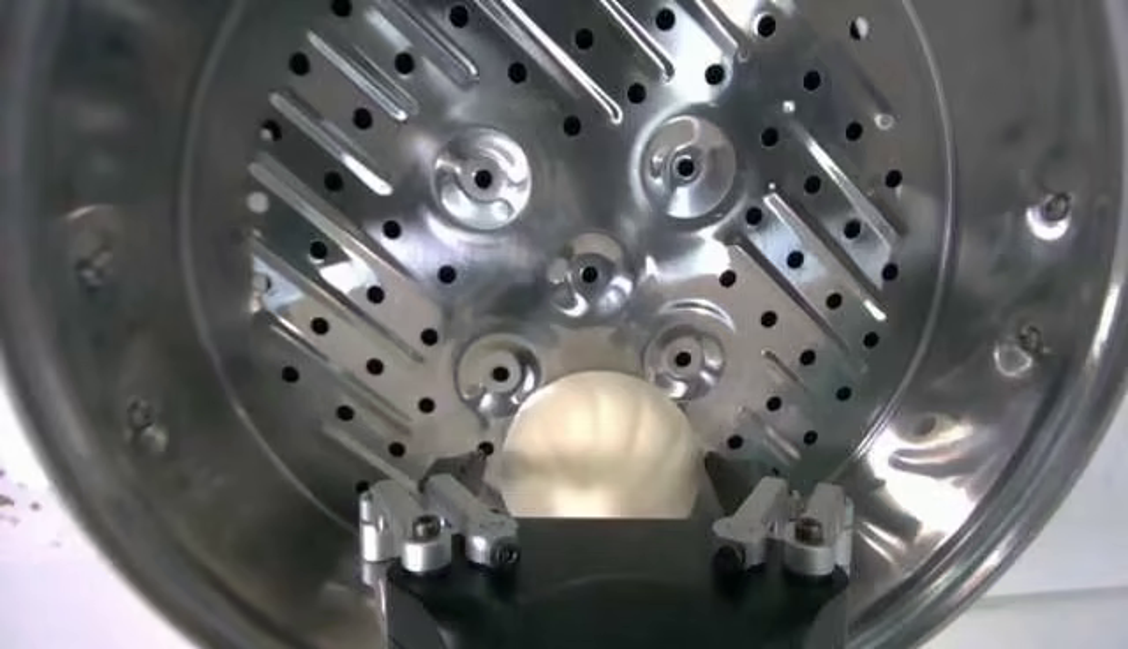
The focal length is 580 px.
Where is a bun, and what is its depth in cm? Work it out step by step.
Position in the image: (591, 441)
Edges: (503, 443), (697, 446)
Apparent size = √((697 - 503)² + (446 - 443)²) = 194 px
Real size ≈ 7.9 cm
Depth = focal length × real size / apparent size = 580 × 7.9 / 194 = 23.6 cm
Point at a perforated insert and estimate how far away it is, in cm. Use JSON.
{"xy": [582, 265], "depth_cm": 21.4}
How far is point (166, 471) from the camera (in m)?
0.172
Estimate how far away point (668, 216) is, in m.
0.211
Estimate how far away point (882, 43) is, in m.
0.199
